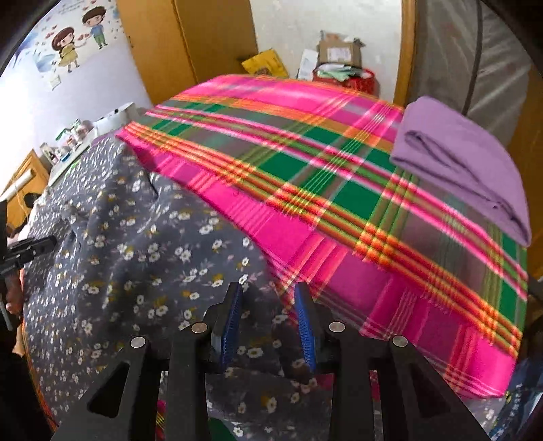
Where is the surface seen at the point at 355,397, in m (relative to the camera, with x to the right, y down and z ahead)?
(0.025, 0.048, 0.043)

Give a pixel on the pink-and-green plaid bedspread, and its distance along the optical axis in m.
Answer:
(339, 204), 0.174 m

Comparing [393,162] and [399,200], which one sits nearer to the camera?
[399,200]

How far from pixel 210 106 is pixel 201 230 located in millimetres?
292

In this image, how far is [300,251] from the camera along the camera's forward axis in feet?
0.51

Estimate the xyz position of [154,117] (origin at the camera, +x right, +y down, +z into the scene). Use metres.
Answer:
(-0.260, -0.258, 0.363)

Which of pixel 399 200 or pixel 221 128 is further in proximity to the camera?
pixel 221 128

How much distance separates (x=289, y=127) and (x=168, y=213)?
0.18 metres

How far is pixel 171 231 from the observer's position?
168 millimetres

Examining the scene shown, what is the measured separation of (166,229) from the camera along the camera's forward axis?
0.17 metres

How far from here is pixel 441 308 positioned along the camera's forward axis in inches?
4.41

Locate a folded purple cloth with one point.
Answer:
[468, 163]

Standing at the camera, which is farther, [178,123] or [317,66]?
[317,66]

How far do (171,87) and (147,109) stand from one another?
2.057 ft

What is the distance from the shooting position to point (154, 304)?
5.46 inches

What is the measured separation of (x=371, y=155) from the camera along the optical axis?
206 mm

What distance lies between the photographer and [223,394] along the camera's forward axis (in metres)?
0.09

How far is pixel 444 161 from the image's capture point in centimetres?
16.1

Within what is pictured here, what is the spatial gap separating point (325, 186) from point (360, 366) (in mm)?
159
